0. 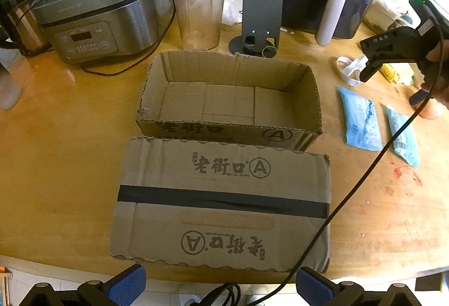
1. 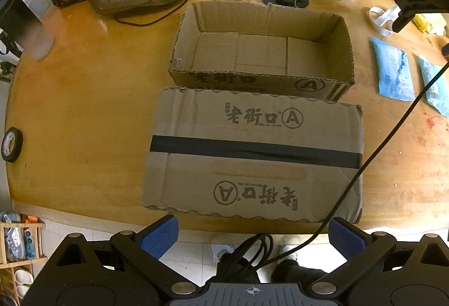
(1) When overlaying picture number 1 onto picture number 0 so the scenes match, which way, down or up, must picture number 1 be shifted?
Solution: Down.
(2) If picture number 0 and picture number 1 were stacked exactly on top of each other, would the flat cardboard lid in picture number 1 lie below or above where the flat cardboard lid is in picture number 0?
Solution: Above.
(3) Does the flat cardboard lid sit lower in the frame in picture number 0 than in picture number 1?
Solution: Yes.
